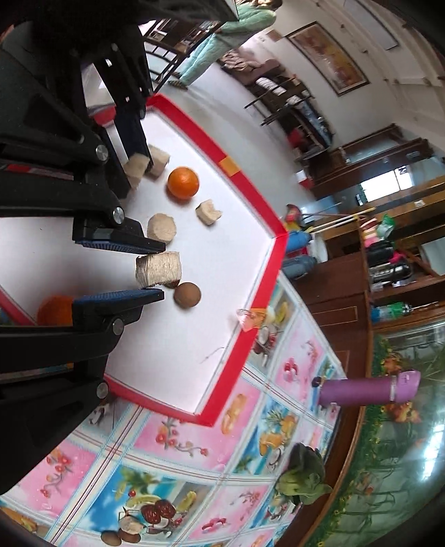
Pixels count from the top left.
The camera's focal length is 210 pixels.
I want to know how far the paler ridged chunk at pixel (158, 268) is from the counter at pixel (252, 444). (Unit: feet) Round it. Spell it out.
one foot
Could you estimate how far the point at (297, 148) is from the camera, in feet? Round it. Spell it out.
eleven feet
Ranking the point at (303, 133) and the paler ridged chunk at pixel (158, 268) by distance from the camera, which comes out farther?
the point at (303, 133)
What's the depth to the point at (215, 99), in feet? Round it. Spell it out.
six feet
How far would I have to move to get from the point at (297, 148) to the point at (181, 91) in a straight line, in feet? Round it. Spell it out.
eight feet
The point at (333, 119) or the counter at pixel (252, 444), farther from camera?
the point at (333, 119)
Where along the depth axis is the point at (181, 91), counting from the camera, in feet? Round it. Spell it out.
five feet
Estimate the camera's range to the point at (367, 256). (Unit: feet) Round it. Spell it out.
four feet
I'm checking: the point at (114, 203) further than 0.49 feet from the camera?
no
